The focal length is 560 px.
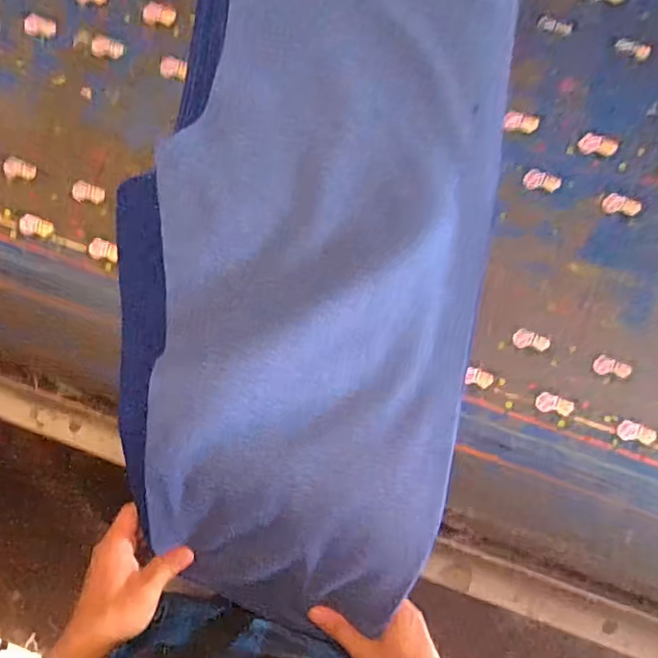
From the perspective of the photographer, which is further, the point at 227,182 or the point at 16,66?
the point at 16,66

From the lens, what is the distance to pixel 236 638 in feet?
1.662

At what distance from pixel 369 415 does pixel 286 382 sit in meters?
0.073

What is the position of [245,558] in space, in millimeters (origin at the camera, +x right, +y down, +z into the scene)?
(-75, 206, 471)

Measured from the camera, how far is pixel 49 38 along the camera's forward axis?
62.0cm

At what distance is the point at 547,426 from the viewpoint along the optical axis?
0.561 m

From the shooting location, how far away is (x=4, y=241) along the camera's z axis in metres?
0.553

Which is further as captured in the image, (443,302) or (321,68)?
(321,68)

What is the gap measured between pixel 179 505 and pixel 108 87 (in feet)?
1.448

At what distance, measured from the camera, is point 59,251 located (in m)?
0.556

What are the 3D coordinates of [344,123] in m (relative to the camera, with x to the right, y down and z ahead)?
(0.007, -0.179, 0.559)

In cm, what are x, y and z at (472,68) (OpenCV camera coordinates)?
(12.1, -22.7, 58.9)

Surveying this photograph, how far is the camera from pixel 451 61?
587 millimetres

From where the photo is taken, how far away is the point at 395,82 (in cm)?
57.5

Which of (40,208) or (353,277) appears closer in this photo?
(353,277)

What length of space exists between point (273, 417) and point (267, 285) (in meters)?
0.115

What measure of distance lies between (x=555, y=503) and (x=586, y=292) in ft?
0.668

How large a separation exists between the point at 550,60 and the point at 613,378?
0.328m

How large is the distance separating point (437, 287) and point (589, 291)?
172mm

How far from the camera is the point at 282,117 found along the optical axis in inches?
22.02

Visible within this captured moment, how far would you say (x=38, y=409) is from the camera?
510 millimetres
